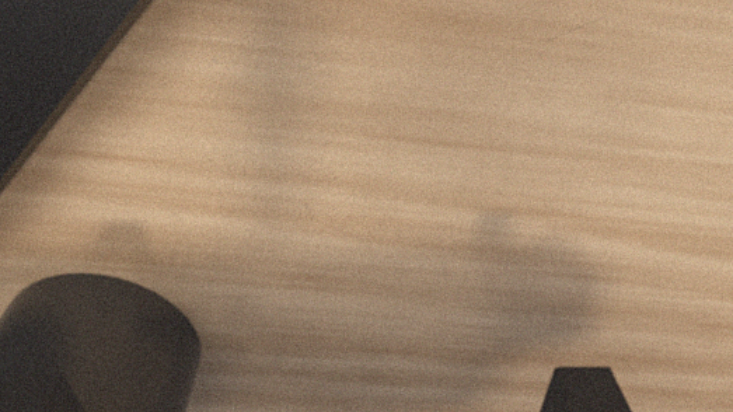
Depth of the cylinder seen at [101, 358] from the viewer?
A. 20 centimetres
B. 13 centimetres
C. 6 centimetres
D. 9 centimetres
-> B
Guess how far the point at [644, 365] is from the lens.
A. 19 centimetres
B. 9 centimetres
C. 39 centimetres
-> A
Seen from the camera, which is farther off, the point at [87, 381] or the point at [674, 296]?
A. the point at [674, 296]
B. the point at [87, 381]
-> A
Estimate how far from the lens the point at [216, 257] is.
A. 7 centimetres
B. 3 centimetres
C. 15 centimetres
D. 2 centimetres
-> C
